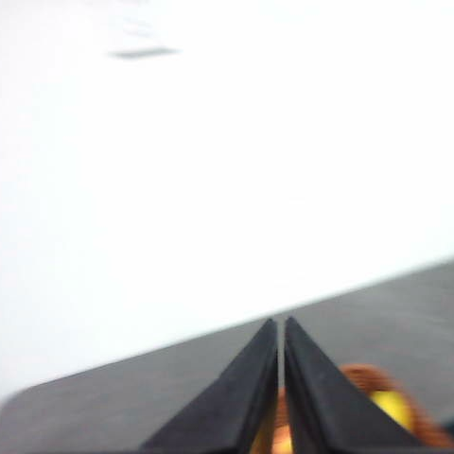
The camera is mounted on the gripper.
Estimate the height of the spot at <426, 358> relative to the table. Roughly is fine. 0 centimetres
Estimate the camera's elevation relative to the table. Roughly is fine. 40 centimetres
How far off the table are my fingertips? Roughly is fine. 33 centimetres
